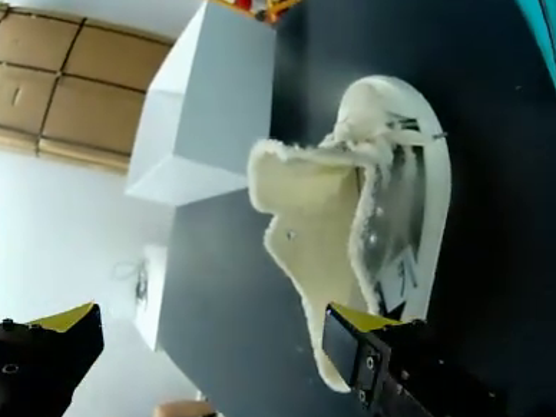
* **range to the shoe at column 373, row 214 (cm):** 17.2
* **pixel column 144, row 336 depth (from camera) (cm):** 123.0
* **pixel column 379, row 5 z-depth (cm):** 29.6
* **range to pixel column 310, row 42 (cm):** 40.3
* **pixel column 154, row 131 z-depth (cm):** 68.6
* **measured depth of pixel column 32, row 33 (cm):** 99.5
